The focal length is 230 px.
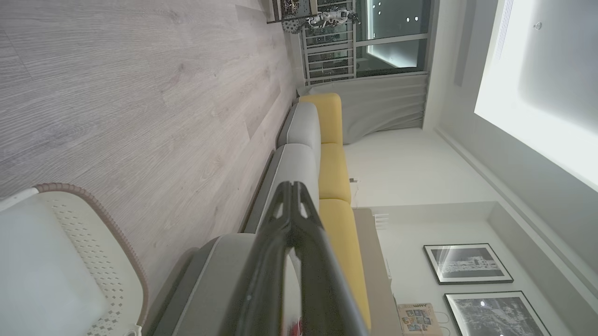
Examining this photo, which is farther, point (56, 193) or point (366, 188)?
point (366, 188)

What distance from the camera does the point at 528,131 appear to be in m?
2.387

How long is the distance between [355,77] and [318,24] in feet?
4.010

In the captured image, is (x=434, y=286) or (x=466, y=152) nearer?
(x=434, y=286)

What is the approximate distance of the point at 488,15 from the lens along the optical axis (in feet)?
9.251

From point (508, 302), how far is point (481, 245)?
0.595 metres

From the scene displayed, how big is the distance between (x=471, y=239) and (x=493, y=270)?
0.377 meters

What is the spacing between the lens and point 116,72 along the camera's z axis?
54.8 cm

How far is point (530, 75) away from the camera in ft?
7.844

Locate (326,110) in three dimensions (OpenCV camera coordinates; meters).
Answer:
(0.399, -0.677, 3.081)

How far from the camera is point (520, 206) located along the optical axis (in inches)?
87.51

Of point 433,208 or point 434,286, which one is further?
point 433,208

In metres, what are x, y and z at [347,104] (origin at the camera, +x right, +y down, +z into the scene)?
(0.844, -0.940, 3.843)

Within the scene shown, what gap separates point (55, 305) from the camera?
0.336 meters

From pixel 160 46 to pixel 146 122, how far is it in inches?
10.27

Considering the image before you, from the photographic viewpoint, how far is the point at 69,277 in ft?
1.178

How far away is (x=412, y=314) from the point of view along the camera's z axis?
5.494ft

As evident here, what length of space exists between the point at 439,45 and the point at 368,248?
3.302 m

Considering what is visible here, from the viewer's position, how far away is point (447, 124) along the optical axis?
3.741m

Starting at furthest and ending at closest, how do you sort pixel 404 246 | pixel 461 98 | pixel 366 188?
1. pixel 461 98
2. pixel 366 188
3. pixel 404 246

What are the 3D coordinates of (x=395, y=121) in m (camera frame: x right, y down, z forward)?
(1.715, -0.689, 3.968)

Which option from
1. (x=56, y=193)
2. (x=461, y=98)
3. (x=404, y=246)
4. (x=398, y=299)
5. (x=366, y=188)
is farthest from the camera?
(x=461, y=98)

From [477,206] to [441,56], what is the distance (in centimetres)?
240.7
